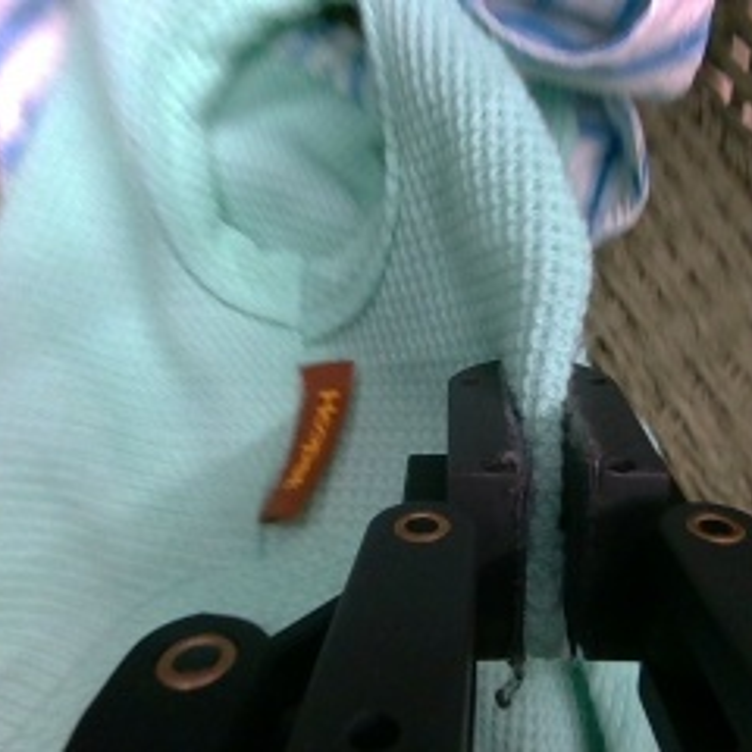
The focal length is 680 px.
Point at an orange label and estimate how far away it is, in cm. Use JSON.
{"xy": [327, 377], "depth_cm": 12.8}
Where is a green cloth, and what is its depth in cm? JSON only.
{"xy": [252, 227], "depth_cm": 13.7}
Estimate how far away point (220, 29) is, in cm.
13.0
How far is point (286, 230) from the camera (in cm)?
13.6
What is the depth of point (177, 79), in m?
0.13
